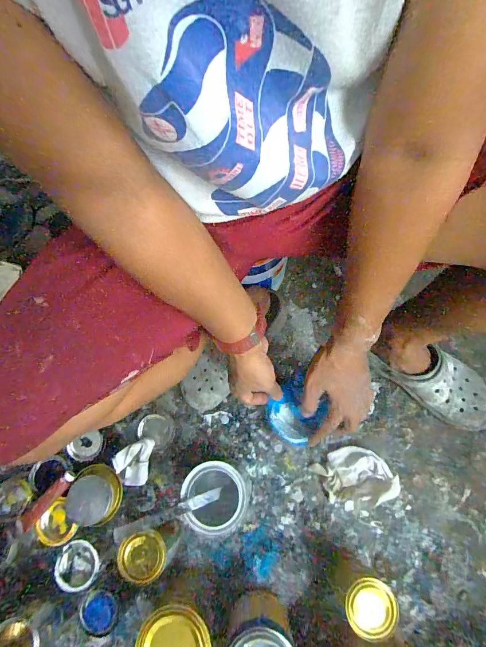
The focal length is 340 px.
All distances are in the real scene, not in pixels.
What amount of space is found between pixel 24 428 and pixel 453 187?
43.7 centimetres

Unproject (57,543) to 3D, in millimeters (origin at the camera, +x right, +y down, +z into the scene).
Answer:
(-310, 368, 563)

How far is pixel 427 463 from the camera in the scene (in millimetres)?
648

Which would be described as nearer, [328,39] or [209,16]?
[209,16]

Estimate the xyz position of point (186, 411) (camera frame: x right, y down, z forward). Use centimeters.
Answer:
(-11.7, 18.3, 69.6)

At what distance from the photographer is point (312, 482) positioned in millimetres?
644

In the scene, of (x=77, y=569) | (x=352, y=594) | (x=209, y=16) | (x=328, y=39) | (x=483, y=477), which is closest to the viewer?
(x=209, y=16)

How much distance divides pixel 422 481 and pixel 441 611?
0.204 m

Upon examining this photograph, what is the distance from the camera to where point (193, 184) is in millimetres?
328

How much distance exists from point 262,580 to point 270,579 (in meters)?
0.015

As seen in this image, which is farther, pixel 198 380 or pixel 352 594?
pixel 198 380

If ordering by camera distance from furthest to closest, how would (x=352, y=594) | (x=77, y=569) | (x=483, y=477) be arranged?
(x=483, y=477) → (x=77, y=569) → (x=352, y=594)

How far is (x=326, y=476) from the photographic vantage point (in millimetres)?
631

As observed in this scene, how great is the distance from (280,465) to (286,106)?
0.597m

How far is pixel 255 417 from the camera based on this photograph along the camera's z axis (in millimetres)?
691

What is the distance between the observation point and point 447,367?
64.3cm

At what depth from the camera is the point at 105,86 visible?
230 mm

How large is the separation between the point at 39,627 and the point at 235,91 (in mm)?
736

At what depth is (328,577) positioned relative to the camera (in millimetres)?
592

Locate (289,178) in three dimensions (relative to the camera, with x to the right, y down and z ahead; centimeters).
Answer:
(4.1, -12.8, 29.7)

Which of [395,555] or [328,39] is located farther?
[395,555]

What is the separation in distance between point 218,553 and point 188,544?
5.7 cm

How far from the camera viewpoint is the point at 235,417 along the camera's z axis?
69.2 centimetres
